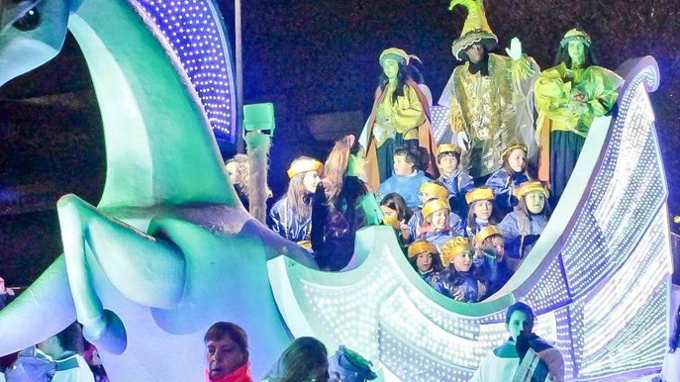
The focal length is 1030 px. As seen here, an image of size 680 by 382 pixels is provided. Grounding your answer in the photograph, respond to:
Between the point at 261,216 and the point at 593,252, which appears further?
the point at 593,252

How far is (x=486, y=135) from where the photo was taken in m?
9.72

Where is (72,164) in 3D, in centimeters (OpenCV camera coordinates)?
(-550, -53, 2175)

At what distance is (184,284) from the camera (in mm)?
4684

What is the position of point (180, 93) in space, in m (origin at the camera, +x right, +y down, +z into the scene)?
(-0.73, -0.44, 4.80)

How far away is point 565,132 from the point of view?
871 centimetres

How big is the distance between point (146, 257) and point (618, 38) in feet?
63.7

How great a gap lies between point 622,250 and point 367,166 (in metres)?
2.73

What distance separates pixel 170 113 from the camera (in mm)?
4796

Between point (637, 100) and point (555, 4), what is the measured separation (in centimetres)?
1529

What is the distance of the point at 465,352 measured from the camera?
6269mm

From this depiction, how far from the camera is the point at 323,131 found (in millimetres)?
19629

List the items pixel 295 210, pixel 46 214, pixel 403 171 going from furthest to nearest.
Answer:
pixel 46 214 > pixel 403 171 > pixel 295 210

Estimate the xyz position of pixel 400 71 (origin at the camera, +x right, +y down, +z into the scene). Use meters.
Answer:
(0.57, -1.12, 9.68)

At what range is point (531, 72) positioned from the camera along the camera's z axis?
997cm

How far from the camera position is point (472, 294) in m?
7.05

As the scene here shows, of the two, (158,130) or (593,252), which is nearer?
(158,130)

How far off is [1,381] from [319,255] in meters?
2.40

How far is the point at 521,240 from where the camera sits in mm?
8188

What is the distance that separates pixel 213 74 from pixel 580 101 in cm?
417

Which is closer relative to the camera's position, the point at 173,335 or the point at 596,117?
the point at 173,335

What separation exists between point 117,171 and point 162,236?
442mm

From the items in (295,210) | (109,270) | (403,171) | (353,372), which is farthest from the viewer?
(403,171)
